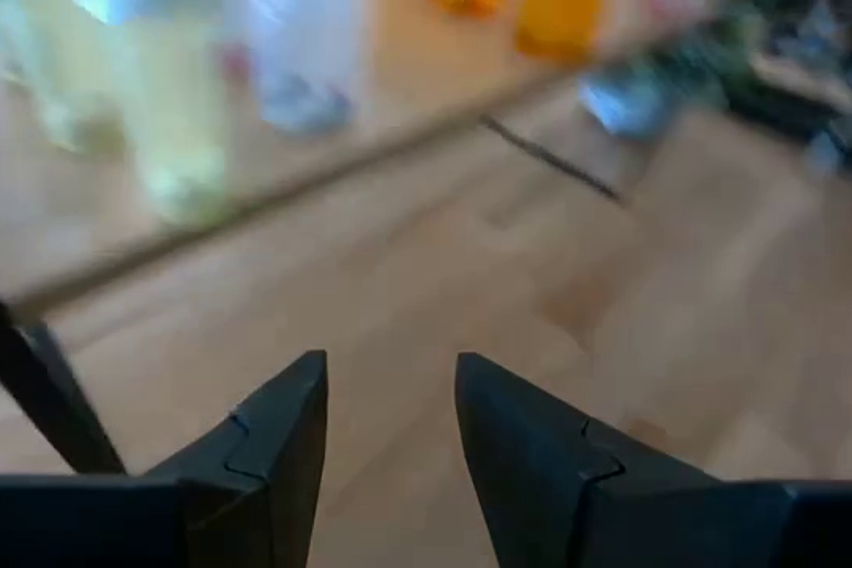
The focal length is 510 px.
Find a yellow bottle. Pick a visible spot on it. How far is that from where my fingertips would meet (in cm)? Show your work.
Where the fingertips would meet: pixel (401, 378), depth ≈ 11.0 cm
Yellow bottle: pixel (541, 33), depth ≈ 23.4 cm
Forward = object depth − fingertip depth = 23.4 − 11.0 = 12.4 cm
Right of the fingertips ≈ 7.7 cm
Down from the fingertips ≈ -13.6 cm
Distance = √(forward² + right² + down²) = √(12.4² + 7.7² + (-13.6)²) = 20.0 cm
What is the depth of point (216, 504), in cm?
4.0
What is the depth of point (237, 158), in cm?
16.8
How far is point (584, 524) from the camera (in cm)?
6.0
